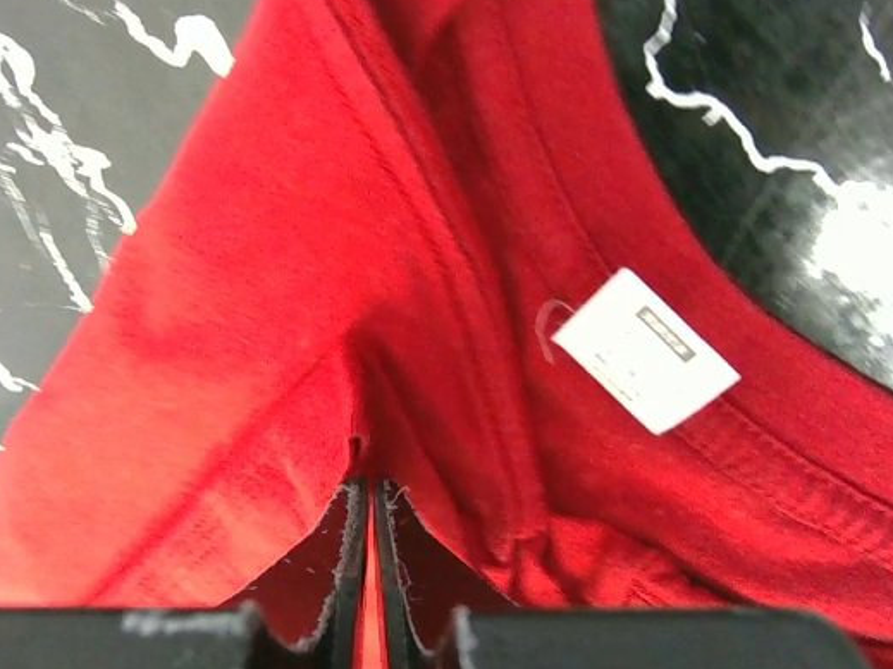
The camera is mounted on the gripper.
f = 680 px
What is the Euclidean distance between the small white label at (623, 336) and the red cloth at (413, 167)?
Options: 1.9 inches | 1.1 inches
1.9 inches
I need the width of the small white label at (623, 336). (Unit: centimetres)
1.8 centimetres
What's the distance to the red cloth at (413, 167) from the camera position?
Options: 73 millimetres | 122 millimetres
122 millimetres
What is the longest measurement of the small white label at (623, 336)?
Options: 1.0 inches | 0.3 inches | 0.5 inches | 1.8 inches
1.0 inches
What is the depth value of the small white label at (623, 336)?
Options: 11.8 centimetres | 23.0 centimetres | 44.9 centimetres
11.8 centimetres
